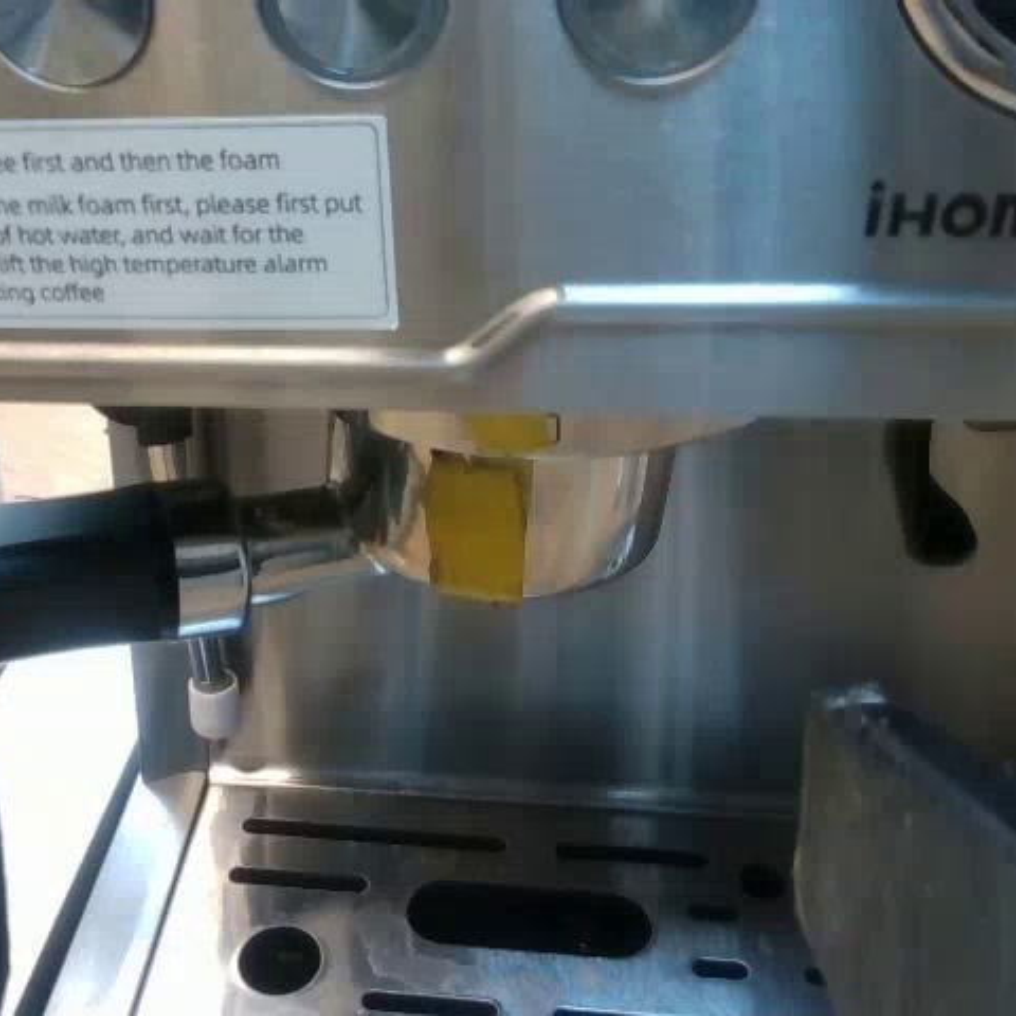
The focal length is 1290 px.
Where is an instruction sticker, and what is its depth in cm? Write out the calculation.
Pixel: (89, 223)
Edges: (86, 121), (89, 328)
Size in the image = sqrt((89 - 86)^2 + (328 - 121)^2) = 207 px
Real size: about 2.5 cm
Depth = focal length * real size / size in the image = 1290 * 2.5 / 207 = 15.6 cm
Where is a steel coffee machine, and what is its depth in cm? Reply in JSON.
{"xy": [523, 233], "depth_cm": 14.5}
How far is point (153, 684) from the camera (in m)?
0.335
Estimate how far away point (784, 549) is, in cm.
28.9
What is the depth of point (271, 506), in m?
0.225
